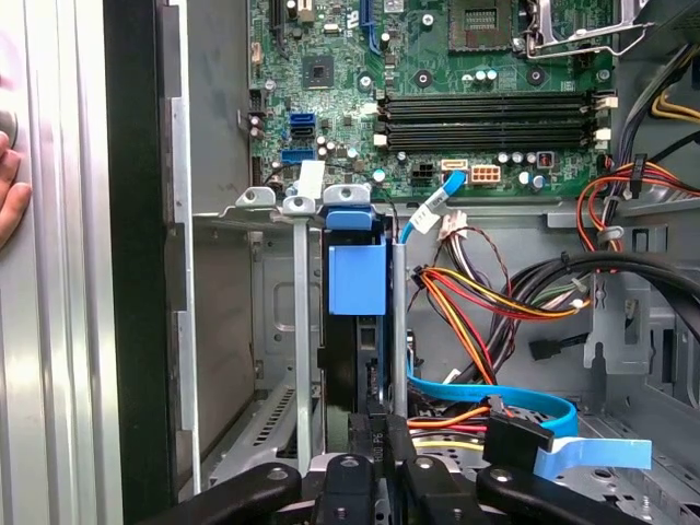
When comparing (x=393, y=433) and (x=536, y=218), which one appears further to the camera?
(x=536, y=218)

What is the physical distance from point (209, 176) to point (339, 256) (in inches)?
4.63

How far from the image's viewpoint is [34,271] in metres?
0.34

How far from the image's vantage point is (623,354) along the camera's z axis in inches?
9.97

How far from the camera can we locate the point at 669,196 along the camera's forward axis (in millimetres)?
254

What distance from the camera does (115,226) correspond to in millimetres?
150

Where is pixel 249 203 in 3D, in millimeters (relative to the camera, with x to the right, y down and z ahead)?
(-37, -24, 162)

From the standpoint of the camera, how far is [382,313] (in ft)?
0.54

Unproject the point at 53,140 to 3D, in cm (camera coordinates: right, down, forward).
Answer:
(-23.0, -9.9, 33.1)

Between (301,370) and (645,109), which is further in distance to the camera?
(645,109)

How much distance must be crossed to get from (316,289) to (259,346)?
6.62 inches

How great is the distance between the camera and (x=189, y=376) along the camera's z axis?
0.16m

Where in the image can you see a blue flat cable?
(514,399)

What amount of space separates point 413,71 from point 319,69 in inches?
2.54

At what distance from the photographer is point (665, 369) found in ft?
0.96

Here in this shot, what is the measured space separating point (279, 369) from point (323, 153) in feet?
0.53

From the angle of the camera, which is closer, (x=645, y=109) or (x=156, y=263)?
(x=156, y=263)

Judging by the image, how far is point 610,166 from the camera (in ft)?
0.92

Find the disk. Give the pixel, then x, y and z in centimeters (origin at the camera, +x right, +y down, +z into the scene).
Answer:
(358, 279), at (0.3, 0.4, 16.2)
